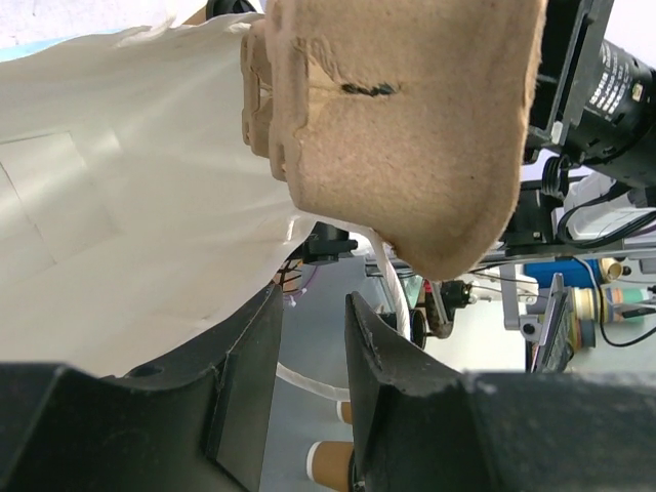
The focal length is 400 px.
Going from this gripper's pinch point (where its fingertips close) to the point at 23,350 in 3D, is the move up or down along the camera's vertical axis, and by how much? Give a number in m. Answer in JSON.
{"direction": "down", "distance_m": 0.064}

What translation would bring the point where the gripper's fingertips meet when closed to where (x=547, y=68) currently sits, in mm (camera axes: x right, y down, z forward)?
(97, -93, 17)

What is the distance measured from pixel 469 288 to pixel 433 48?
1.566 meters

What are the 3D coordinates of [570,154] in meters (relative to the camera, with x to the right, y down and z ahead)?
(0.138, -0.054, 0.226)

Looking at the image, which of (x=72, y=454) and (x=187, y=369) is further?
(x=187, y=369)

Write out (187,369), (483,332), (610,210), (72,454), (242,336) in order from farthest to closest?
(483,332) → (610,210) → (242,336) → (187,369) → (72,454)

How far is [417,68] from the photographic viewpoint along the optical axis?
0.273ft

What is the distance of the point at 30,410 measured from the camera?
31 mm

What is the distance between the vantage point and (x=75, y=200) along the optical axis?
13.92 inches

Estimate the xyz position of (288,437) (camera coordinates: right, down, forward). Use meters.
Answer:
(-0.058, 0.291, 0.626)

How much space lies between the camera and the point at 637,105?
20.1 cm

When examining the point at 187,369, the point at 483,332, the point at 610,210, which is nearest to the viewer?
the point at 187,369

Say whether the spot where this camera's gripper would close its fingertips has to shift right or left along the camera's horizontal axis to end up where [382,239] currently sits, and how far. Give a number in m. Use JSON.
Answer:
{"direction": "right", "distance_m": 0.020}

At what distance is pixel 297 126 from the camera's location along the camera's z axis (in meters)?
0.090

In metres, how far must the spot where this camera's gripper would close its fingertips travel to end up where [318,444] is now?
0.593

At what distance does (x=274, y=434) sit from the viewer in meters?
0.597

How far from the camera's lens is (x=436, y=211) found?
3.61 inches

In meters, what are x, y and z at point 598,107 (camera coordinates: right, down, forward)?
(0.135, -0.071, 0.197)

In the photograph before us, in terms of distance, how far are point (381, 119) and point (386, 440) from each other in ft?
0.209

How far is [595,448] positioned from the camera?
0.029 m

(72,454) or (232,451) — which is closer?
(72,454)

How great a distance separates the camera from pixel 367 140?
89 millimetres

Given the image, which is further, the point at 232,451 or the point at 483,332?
the point at 483,332

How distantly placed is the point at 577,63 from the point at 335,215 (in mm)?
142

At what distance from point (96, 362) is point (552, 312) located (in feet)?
2.106

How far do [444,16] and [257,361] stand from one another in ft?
0.281

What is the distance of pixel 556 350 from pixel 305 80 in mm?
717
